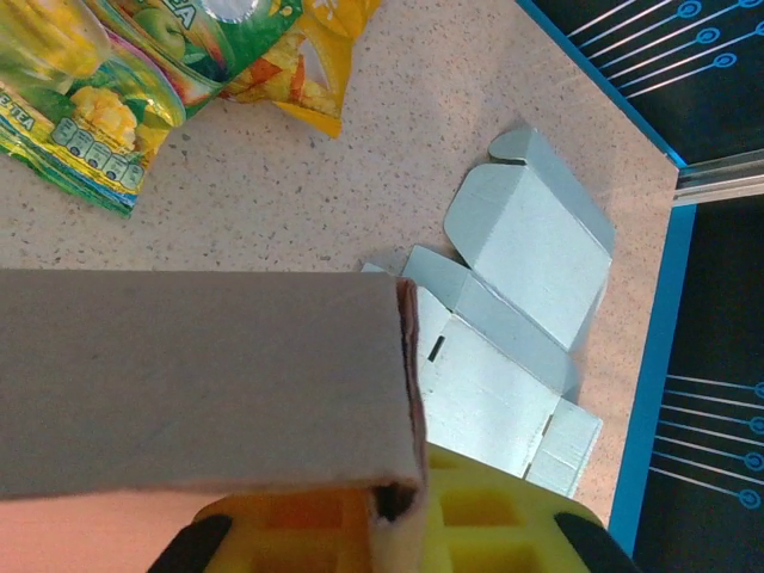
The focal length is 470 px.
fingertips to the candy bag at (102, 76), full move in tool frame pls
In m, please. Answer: Left 0.126 metres, then up 0.067 metres, then forward 0.156 metres.
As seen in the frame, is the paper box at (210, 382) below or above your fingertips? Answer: Above.
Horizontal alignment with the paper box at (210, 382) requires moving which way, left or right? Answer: Left.
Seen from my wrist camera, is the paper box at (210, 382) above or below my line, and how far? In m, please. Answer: Up 0.033 metres.
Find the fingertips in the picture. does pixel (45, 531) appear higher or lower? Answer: Lower.
